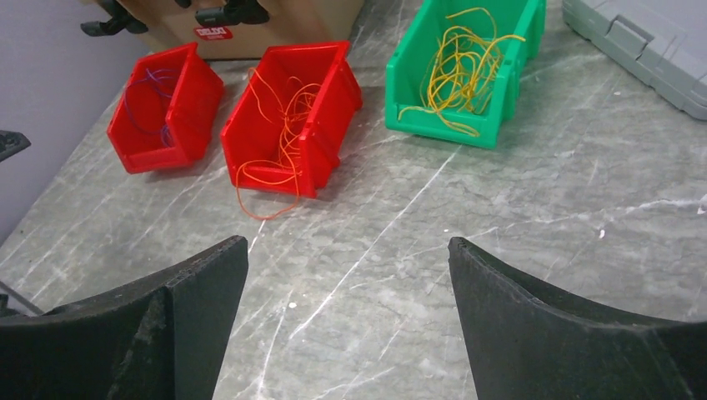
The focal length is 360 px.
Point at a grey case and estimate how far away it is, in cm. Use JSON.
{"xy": [649, 32], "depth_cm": 32.0}
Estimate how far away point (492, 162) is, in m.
0.367
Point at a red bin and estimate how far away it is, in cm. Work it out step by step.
Location: (172, 104)
Endpoints: (143, 172), (196, 43)
Apparent size = √((196 − 143)² + (172 − 43)²) = 139 px
Physical size ≈ 20.1 cm
Distance = focal length × physical size ÷ apparent size = 360 × 20.1 ÷ 139 = 52.1 cm
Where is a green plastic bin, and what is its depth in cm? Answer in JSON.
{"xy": [406, 78], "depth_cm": 38.8}
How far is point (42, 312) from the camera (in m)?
0.495
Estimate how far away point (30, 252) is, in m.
0.573
